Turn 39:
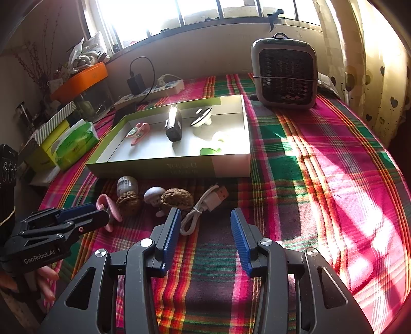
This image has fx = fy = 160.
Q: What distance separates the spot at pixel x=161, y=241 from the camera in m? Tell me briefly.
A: The camera is 0.080 metres from the spot at pixel x=161, y=241.
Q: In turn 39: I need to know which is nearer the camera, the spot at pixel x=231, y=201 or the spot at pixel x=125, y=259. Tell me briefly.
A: Should be the spot at pixel x=125, y=259.
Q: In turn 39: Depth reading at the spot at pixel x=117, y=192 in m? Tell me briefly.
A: Roughly 0.167 metres.
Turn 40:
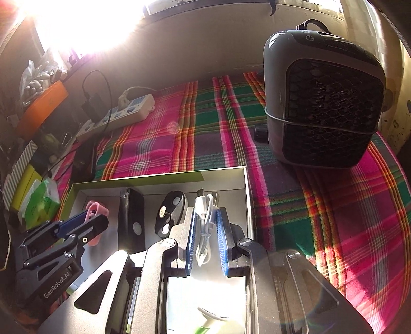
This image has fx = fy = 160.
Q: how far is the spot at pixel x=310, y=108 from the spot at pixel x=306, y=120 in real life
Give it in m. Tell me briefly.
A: It's about 0.013 metres.
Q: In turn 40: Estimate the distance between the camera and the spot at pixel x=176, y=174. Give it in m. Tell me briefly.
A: 0.138 metres from the camera.
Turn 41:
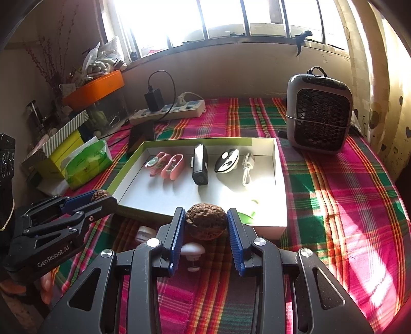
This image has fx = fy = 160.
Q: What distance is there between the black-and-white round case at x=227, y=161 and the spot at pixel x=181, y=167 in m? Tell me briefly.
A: It's about 0.077 metres.
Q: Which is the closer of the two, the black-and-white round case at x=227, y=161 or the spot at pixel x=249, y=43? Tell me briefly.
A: The black-and-white round case at x=227, y=161, I think.
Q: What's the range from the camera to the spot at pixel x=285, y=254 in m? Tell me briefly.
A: The camera is 0.069 metres from the spot at pixel x=285, y=254.
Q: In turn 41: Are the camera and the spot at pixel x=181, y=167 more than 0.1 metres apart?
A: Yes
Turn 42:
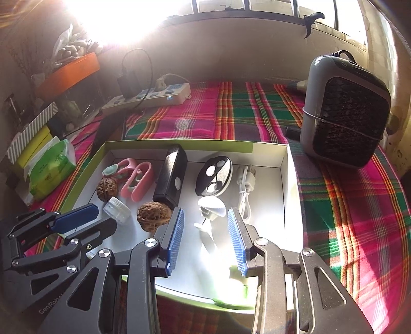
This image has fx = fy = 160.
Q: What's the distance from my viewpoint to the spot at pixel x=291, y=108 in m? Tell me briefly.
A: 0.264 metres.
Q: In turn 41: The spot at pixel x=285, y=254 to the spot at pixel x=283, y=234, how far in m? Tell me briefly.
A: I'd say 0.100 metres.
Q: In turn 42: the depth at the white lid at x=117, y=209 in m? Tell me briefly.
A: Depth: 0.138 metres.
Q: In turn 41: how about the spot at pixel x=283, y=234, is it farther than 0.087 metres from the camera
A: Yes
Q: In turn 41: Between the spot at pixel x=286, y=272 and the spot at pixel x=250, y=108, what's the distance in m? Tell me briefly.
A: Around 0.427 metres, point to point.
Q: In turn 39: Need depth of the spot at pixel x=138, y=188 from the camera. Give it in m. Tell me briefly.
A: The camera is 0.180 metres from the spot at pixel x=138, y=188.
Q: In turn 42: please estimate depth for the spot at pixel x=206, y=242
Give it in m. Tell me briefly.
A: Looks like 0.130 metres.
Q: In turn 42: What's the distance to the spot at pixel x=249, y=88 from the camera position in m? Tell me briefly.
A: 0.339 metres, roughly.
